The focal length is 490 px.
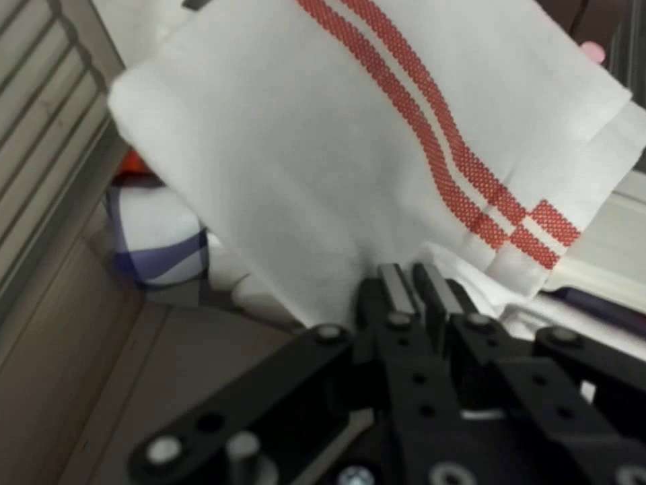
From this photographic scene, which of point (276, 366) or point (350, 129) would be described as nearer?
point (276, 366)

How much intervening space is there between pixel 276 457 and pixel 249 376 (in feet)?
0.056

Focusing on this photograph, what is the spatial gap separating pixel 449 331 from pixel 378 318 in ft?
0.066

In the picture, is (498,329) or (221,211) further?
(221,211)

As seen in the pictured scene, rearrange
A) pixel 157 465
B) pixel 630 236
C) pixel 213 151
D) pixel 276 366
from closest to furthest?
1. pixel 157 465
2. pixel 276 366
3. pixel 213 151
4. pixel 630 236

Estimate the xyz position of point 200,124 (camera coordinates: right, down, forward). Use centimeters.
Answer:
(-3.8, -3.7, 15.4)

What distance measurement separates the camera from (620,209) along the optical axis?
8.92 inches

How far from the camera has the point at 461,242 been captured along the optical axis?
0.175 m

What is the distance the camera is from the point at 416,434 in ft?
0.268

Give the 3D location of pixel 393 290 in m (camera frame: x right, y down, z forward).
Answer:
(0.022, 0.015, 0.150)

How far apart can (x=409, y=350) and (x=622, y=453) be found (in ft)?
0.153

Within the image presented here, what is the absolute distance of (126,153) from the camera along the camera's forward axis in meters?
0.224

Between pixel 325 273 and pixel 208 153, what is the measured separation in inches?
2.18

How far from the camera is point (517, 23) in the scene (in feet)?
0.532

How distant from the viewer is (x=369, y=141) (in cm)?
16.6

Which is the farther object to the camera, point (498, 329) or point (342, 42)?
point (342, 42)

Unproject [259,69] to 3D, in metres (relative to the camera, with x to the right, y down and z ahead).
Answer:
(-0.020, -0.055, 0.156)

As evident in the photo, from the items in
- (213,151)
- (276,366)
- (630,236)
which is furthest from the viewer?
(630,236)

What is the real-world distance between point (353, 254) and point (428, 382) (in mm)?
77

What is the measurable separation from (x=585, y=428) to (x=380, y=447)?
0.035m

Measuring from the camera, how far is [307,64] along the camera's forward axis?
6.24 inches

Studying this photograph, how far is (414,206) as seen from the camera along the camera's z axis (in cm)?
17.2

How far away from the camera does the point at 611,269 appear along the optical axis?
216 millimetres
